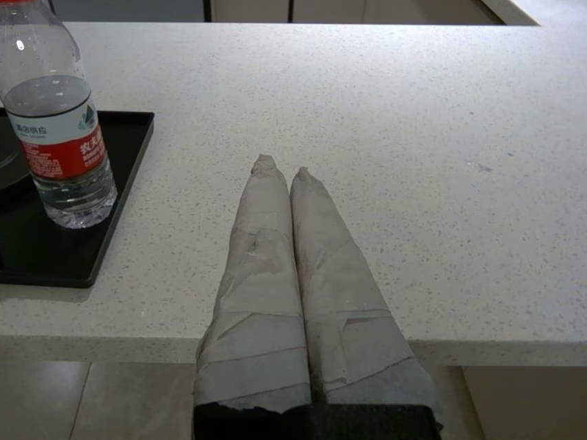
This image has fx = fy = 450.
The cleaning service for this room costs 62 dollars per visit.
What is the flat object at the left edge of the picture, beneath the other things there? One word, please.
Tray
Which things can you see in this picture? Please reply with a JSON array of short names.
["water bottle", "black tray", "speckled white countertop", "tape-wrapped gripper fingers", "tiled floor"]
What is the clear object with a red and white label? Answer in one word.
Bottle
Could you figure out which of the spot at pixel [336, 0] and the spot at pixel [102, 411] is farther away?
spot at pixel [336, 0]
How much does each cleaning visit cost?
62 dollars
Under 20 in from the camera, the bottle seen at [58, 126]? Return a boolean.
True
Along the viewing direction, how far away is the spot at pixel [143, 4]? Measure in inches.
70.0
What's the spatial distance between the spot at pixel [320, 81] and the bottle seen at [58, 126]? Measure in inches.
15.2
